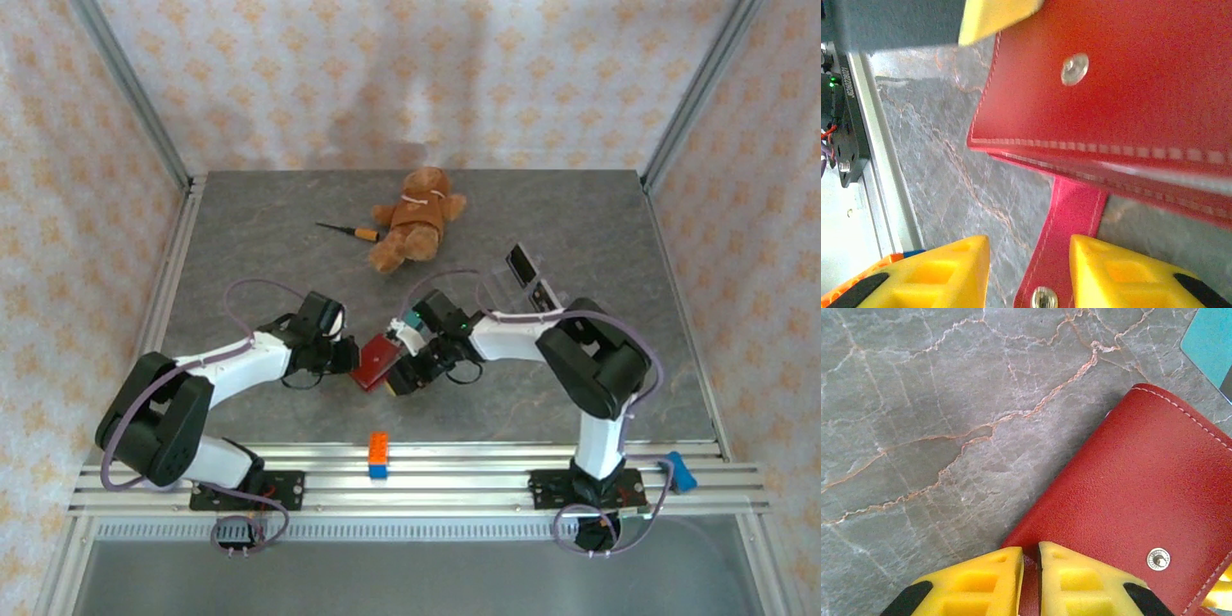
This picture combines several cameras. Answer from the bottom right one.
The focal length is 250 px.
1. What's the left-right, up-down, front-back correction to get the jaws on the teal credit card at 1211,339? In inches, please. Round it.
4in to the right, 3in up and 3in forward.
